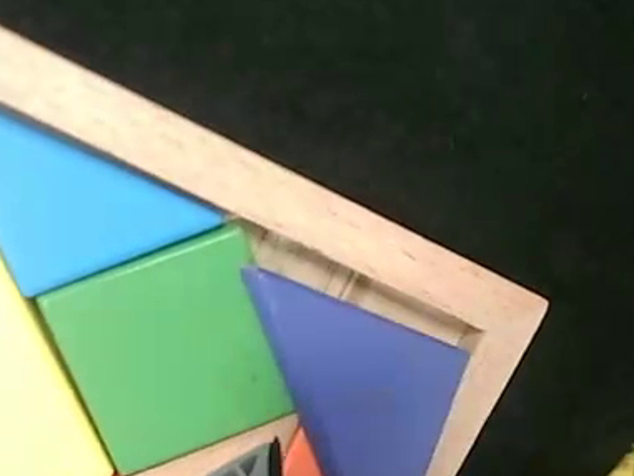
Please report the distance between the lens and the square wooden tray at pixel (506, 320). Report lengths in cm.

13.8

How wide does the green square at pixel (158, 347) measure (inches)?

1.3

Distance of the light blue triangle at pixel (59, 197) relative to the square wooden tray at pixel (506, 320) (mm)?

79

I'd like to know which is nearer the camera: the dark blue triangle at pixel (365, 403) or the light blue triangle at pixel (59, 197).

light blue triangle

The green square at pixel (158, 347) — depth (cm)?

12.8

